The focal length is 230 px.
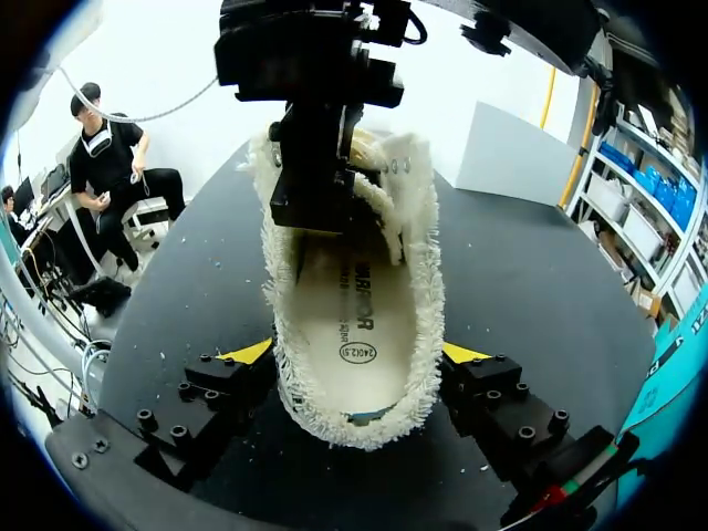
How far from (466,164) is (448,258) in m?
0.19

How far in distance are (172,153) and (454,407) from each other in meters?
2.01

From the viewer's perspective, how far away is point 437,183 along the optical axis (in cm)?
32.2

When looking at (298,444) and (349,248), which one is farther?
(349,248)

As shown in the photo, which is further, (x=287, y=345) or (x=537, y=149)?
(x=537, y=149)

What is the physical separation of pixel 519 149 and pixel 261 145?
14.67 inches

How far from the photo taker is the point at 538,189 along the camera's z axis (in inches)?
12.87

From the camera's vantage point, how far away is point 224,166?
0.33 meters

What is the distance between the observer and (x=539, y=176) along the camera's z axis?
0.31m

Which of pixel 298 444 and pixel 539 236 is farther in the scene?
pixel 539 236

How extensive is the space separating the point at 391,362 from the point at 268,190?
0.10 m

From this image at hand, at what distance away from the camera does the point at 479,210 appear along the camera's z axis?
0.897 ft

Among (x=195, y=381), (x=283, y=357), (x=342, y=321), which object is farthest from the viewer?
(x=342, y=321)

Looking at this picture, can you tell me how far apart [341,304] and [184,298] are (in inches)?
4.79

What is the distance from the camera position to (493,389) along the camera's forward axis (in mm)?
63

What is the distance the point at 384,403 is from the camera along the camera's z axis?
8.3cm

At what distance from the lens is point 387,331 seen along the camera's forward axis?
0.11m

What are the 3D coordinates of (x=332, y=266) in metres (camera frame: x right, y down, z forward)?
(-0.014, 0.002, 0.137)

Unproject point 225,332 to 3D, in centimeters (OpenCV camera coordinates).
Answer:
(-8.2, 4.3, 12.6)

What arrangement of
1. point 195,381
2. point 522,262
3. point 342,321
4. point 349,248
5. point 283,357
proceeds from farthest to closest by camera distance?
point 522,262 → point 349,248 → point 342,321 → point 283,357 → point 195,381

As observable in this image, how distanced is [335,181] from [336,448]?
0.396 ft

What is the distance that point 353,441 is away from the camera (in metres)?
0.07

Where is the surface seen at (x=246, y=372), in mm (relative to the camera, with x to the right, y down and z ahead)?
(-41, 41, 74)
